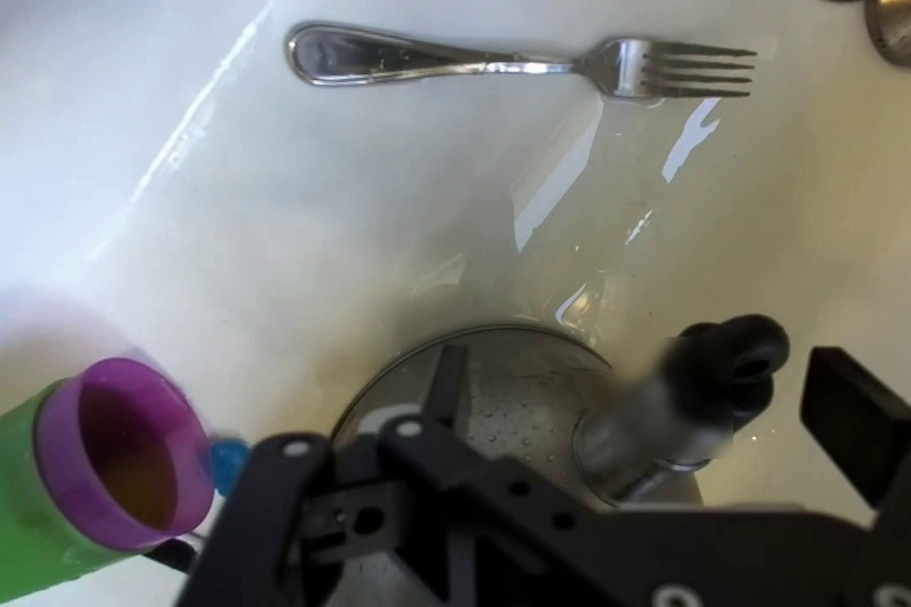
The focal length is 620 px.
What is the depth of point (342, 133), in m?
0.27
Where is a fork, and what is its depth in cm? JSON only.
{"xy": [341, 55], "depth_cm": 26.0}
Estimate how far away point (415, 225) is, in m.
0.30
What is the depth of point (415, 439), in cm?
11.1
